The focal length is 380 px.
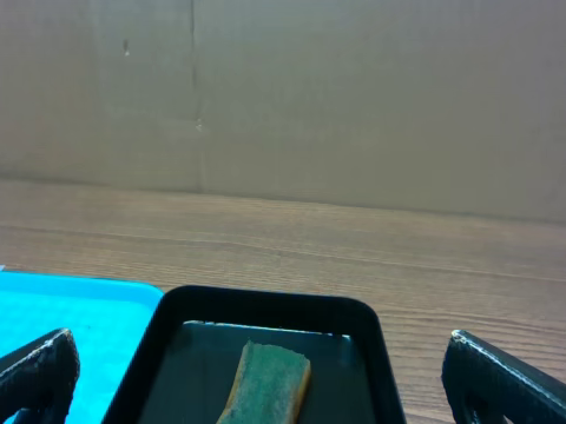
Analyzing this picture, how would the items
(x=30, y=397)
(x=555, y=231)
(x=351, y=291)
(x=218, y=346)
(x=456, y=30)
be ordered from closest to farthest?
(x=30, y=397) < (x=218, y=346) < (x=351, y=291) < (x=456, y=30) < (x=555, y=231)

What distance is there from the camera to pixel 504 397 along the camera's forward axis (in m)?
0.075

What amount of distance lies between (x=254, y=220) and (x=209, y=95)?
20.4 centimetres

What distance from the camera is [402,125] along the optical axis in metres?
0.585

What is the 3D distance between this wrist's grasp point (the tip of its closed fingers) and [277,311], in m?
0.264

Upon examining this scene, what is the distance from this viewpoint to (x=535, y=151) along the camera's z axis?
590 mm

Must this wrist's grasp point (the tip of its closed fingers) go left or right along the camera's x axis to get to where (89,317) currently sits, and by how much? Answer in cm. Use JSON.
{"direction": "left", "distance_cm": 18.1}

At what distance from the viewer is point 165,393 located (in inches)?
11.25

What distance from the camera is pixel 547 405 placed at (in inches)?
2.56

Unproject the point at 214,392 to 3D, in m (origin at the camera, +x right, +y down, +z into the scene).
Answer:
(-0.053, 0.139, 0.291)

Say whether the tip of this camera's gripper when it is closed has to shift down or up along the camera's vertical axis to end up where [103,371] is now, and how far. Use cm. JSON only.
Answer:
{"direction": "down", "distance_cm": 9.6}

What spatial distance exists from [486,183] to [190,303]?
0.501 m

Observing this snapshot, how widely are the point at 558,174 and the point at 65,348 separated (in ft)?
2.309

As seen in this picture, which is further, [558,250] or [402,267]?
[558,250]

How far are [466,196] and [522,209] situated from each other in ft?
0.304

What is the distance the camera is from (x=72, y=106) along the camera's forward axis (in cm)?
60.0

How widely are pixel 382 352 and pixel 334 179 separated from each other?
371 mm

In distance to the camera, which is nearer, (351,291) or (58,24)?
(351,291)

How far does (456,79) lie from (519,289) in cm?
29.3

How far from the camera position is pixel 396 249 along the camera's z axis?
1.708 feet

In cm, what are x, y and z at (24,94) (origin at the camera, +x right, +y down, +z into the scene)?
(-42.5, -19.3, 59.6)

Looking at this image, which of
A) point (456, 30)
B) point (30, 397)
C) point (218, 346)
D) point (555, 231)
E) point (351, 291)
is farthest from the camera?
point (555, 231)

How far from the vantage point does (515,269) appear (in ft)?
1.621

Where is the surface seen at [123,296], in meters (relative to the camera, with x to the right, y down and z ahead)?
(-0.165, 0.087, 0.383)

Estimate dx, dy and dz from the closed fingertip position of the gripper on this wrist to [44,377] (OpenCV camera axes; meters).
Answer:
(-0.045, 0.001, -0.016)

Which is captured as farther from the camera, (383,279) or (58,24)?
(58,24)

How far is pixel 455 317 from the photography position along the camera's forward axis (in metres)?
0.401
